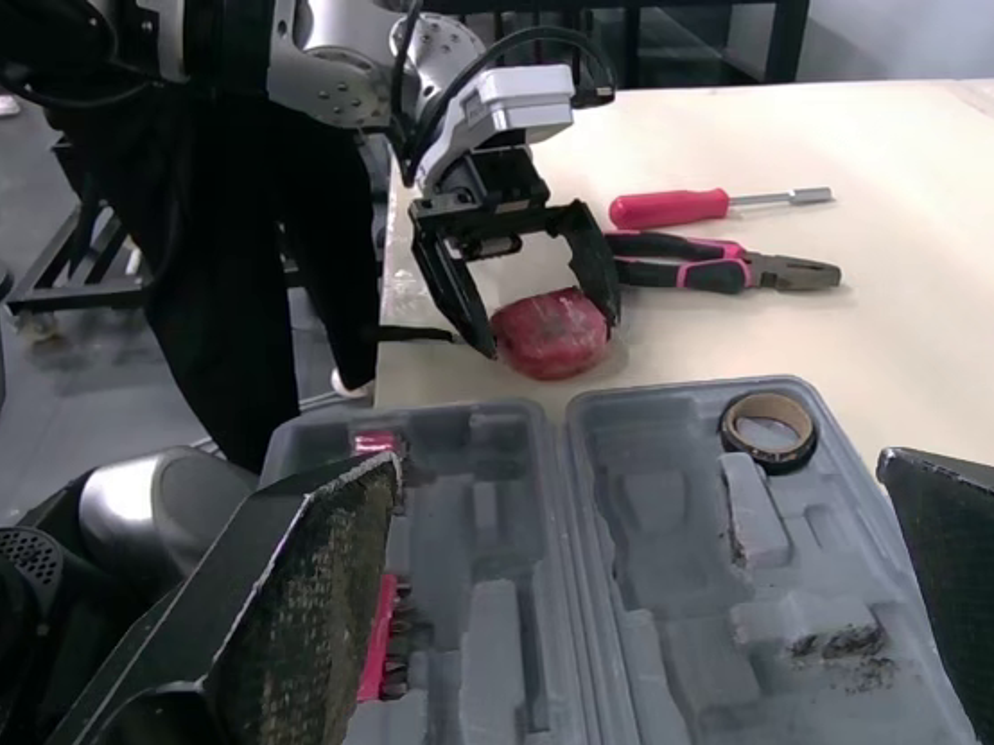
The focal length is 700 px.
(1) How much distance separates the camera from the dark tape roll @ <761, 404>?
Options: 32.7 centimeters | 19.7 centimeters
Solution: 32.7 centimeters
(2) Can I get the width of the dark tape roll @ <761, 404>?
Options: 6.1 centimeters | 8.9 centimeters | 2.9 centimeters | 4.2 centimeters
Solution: 4.2 centimeters
